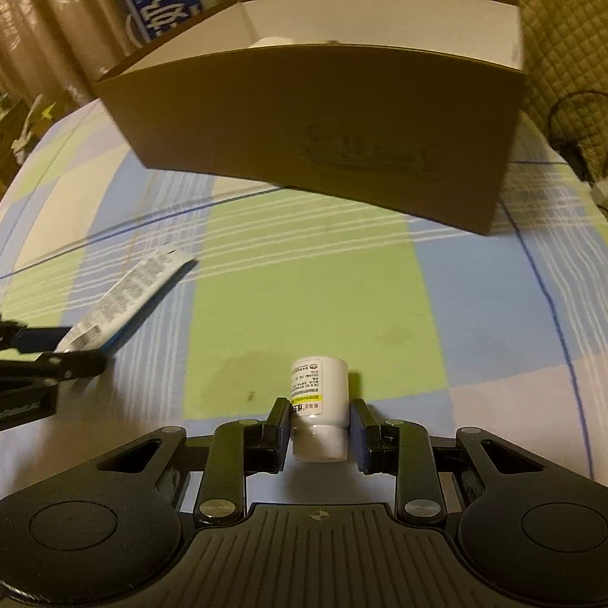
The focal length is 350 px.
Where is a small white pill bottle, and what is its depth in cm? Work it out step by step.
Position in the image: (319, 379)
Edge pixels: (320, 356), (320, 461)
Span in pixels = 461 - 356 = 105 px
Real span ~ 4.3 cm
Depth = focal length * real span / span in pixels = 350 * 4.3 / 105 = 14.3 cm
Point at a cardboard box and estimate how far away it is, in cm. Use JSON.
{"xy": [391, 104], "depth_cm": 15.3}
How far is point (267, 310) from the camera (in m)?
0.21
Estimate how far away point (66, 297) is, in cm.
25.9
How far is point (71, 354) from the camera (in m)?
0.18
